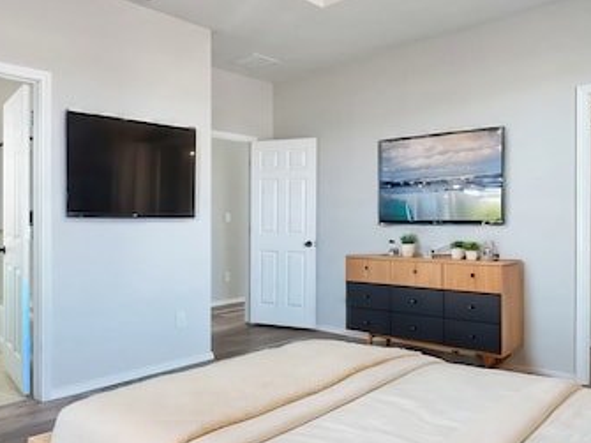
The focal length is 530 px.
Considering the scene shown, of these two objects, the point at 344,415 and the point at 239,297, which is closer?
the point at 344,415

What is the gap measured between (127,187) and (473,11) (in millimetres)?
2894

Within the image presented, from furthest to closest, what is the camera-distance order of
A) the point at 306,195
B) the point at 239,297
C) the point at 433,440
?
the point at 239,297, the point at 306,195, the point at 433,440

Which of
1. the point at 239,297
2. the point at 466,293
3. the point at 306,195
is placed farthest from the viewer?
the point at 239,297

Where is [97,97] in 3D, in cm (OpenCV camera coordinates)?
(-137, -84, 379)

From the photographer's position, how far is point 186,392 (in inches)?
71.2

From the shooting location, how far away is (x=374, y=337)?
16.4 ft

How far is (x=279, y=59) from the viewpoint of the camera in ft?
17.5

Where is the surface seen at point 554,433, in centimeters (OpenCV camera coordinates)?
(76, 63, 153)

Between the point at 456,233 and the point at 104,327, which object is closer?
the point at 104,327

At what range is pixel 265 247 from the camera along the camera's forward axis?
6016mm

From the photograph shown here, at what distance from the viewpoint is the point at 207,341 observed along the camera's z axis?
4.43 metres

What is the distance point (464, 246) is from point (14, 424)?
137 inches

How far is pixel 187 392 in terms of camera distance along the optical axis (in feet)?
5.93

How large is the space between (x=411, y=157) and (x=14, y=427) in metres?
3.74

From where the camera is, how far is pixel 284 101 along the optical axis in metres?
6.12

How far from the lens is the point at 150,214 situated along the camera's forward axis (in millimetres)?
4024

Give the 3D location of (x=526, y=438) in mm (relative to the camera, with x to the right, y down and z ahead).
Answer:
(665, 629, 1490)

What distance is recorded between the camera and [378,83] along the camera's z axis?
5237 mm

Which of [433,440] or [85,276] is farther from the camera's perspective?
[85,276]

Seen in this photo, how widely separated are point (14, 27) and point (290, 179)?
120 inches

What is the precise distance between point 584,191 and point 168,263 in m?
3.15

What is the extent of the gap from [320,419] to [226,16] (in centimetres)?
343
